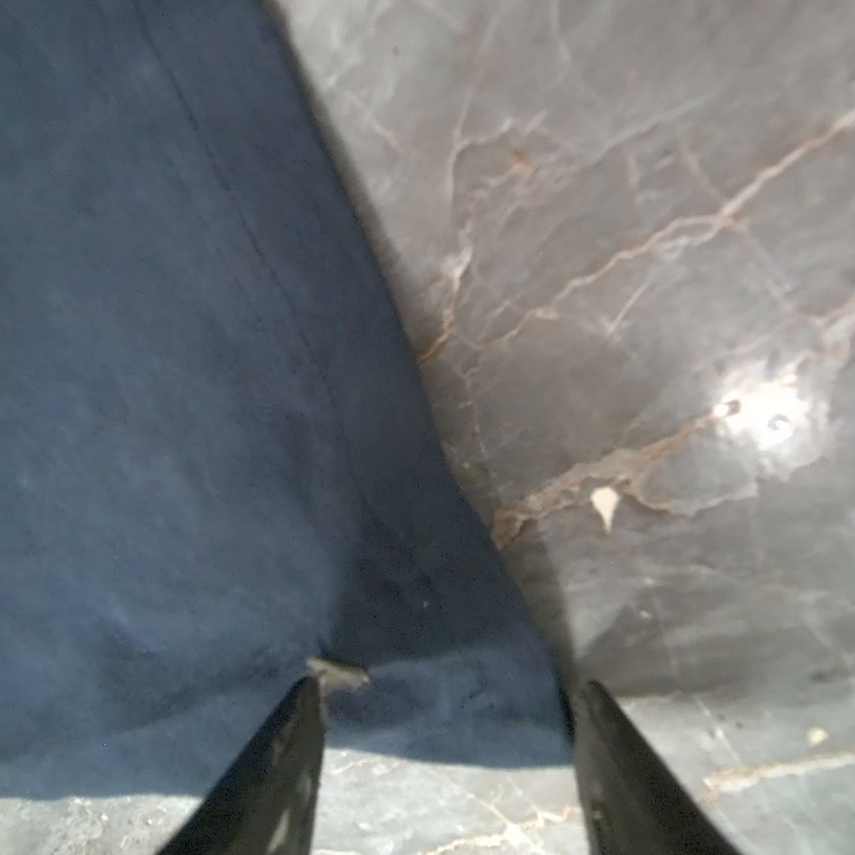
The hand-frame displacement from the fingertips to the navy cloth seen at 90,370 is 6.6 cm to the left, 5.6 cm up and 2.2 cm forward.
